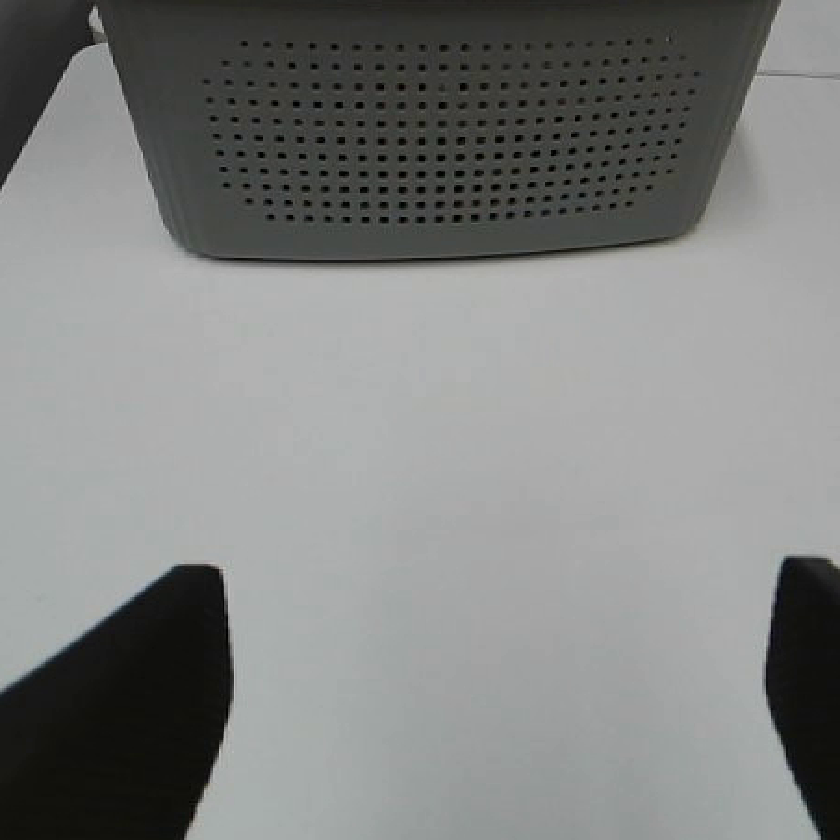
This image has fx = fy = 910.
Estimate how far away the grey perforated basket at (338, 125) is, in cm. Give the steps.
Actual size ≈ 32.0 cm
Edges: (134, 120), (735, 120)
Size in the image = 735 - 134 = 601 px
Distance from the camera = focal length · actual size / size in the image = 910 · 32.0 / 601 = 48.5 cm
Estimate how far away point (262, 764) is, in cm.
35.1
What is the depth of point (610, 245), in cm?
57.0
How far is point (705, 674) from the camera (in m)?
0.39
